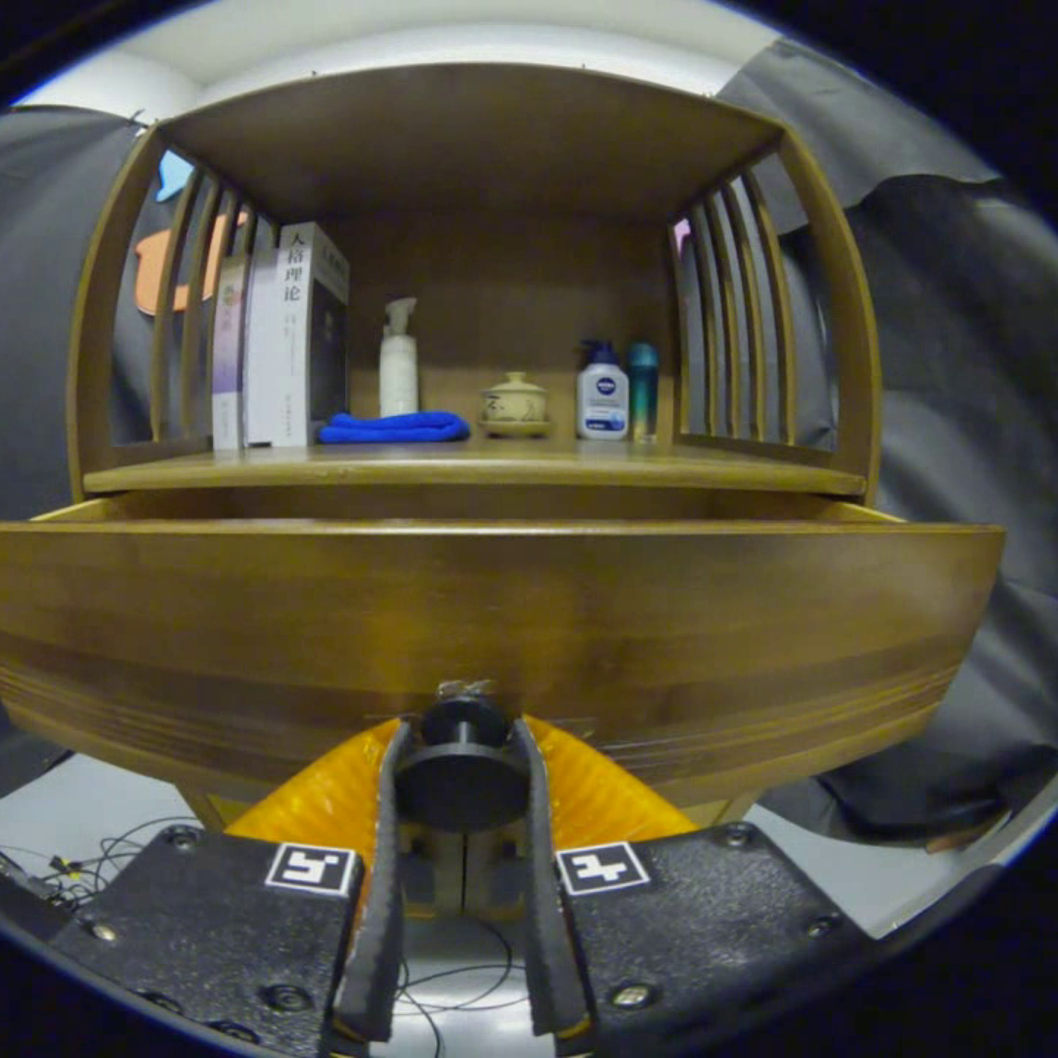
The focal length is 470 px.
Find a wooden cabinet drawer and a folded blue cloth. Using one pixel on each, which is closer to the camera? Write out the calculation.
Wooden cabinet drawer: pixel (470, 616), depth ~ 13.5 cm
Folded blue cloth: pixel (396, 428), depth ~ 43.9 cm
Compare the depths: 13.5 < 43.9
Closer to the camera: wooden cabinet drawer
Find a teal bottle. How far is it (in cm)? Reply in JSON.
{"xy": [642, 393], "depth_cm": 53.9}
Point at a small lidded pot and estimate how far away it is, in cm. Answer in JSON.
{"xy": [515, 403], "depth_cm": 49.3}
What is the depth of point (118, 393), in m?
0.87
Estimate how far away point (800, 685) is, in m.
0.15
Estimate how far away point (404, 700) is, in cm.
14.1
